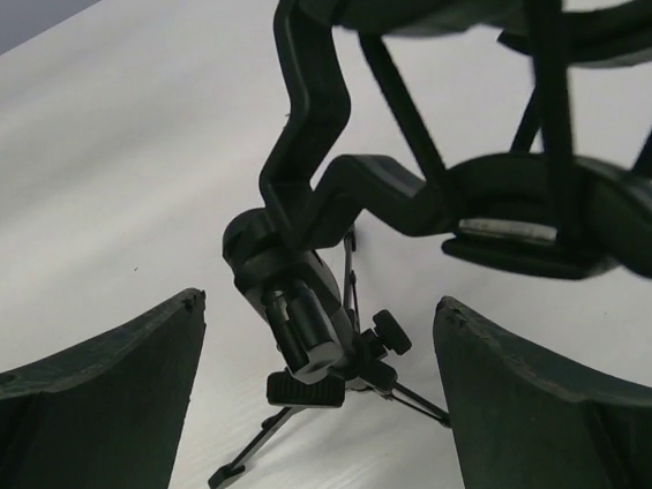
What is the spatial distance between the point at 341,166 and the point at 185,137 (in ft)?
1.10

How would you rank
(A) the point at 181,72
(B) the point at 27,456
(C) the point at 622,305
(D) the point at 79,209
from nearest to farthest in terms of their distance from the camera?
(B) the point at 27,456
(C) the point at 622,305
(D) the point at 79,209
(A) the point at 181,72

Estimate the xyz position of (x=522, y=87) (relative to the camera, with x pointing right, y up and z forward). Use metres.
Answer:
(0.145, 0.116, 0.332)

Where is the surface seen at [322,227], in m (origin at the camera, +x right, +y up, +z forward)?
(-0.001, 0.003, 0.077)

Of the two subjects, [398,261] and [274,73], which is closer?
[398,261]

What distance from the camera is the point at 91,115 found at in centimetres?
40.7

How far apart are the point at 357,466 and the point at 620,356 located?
0.514 ft

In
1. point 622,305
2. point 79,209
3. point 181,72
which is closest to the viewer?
point 622,305

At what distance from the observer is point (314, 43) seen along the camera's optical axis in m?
0.07

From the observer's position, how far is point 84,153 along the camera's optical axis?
15.31 inches

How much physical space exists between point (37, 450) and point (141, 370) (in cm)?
3.6

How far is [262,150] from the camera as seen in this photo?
35.3 cm

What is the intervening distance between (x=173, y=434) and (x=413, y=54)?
1.110 ft

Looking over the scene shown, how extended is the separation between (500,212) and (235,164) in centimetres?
32.0

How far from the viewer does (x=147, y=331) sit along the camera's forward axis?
4.18 inches

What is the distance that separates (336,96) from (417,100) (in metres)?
0.29

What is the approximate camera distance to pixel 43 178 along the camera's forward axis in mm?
387

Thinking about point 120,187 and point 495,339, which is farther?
point 120,187

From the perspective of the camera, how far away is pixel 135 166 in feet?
1.22

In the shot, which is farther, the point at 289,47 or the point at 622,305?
the point at 622,305

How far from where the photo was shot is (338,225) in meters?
0.08

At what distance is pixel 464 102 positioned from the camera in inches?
13.26

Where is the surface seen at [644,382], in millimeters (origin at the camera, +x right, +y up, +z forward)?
(170, -74, 238)
